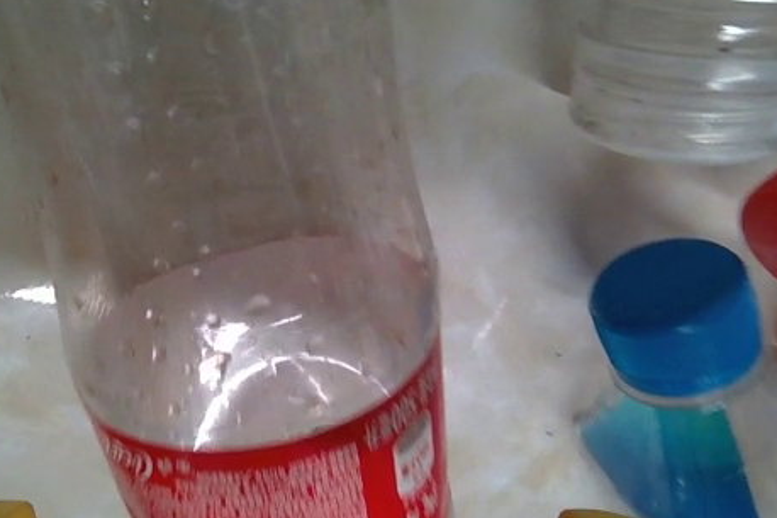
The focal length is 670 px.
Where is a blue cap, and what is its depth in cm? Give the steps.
Location: (672, 306)
Edge pixels: (652, 243), (702, 392)
Apparent size = sqrt((702 - 652)^2 + (392 - 243)^2) = 157 px
Real size: about 3.2 cm
Distance from the camera = focal length * real size / apparent size = 670 * 3.2 / 157 = 13.7 cm
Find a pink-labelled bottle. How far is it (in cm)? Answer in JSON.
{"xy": [187, 34], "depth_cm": 12.2}
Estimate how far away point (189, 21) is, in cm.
12.1
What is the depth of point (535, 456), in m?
0.188
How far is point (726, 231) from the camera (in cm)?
17.0
